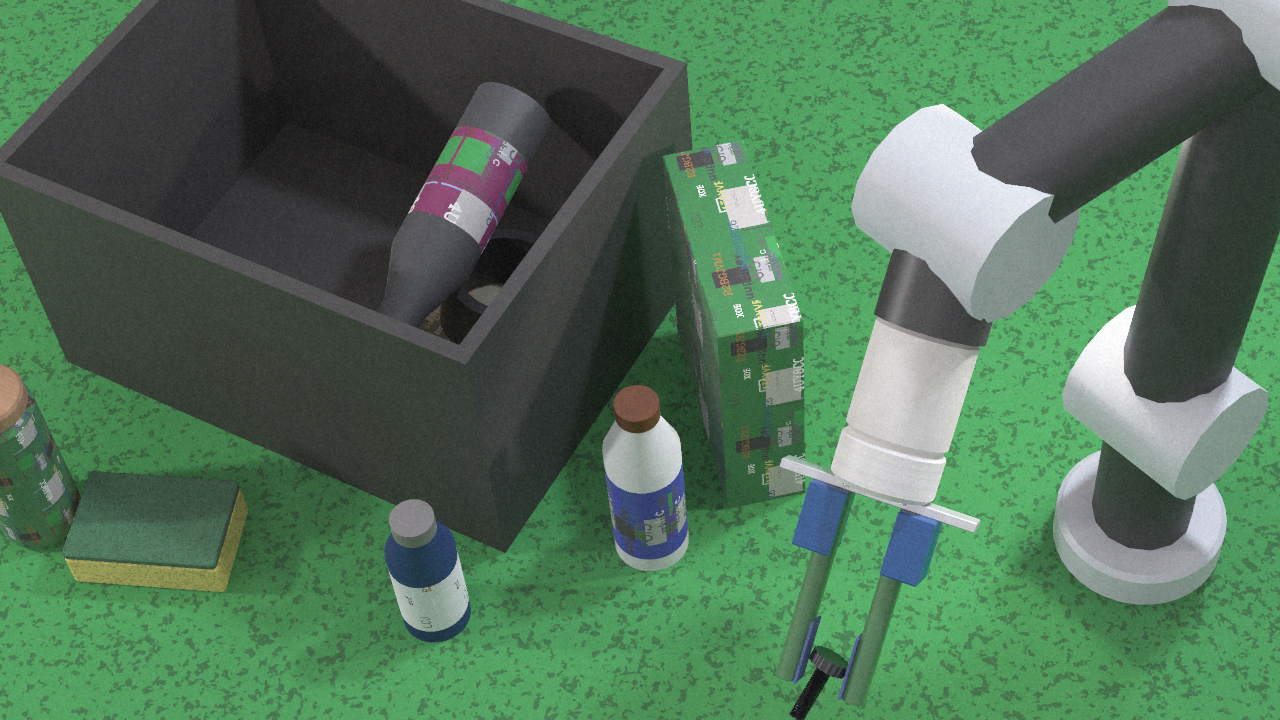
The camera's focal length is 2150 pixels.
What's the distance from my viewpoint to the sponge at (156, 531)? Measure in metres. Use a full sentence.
The distance from the camera to the sponge at (156, 531) is 1.52m.
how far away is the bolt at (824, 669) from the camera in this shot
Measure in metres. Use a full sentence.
Relative to the camera, the bolt at (824, 669) sits at a depth of 1.27m.
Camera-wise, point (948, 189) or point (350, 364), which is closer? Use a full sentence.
The nearer to the camera, of point (948, 189) and point (350, 364), is point (948, 189).
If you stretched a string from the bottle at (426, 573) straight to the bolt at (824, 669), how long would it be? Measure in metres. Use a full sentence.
As the crow flies, the bottle at (426, 573) to the bolt at (824, 669) is 0.30m.
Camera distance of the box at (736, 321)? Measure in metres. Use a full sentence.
By my estimate, the box at (736, 321) is 1.40m from the camera.
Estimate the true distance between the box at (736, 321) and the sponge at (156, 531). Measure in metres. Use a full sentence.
distance from the box at (736, 321) to the sponge at (156, 531) is roughly 0.45m
